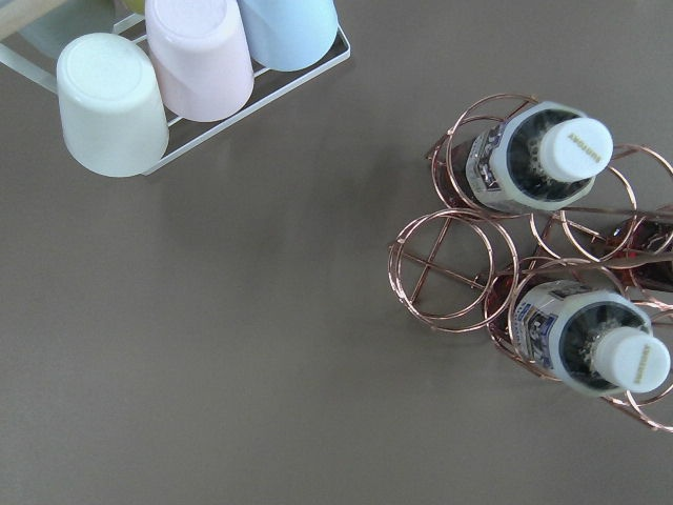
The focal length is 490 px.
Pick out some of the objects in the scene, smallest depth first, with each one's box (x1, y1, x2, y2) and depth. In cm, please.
bottle with white cap: [451, 101, 613, 214], 27.6 cm
bottle with white cap: [510, 280, 671, 397], 28.6 cm
white cup: [57, 34, 168, 177], 31.4 cm
pink cup: [145, 0, 253, 122], 31.6 cm
light blue cup: [239, 0, 339, 72], 35.3 cm
white metal cup rack: [0, 14, 351, 176], 45.4 cm
copper wire bottle rack: [388, 94, 673, 432], 45.4 cm

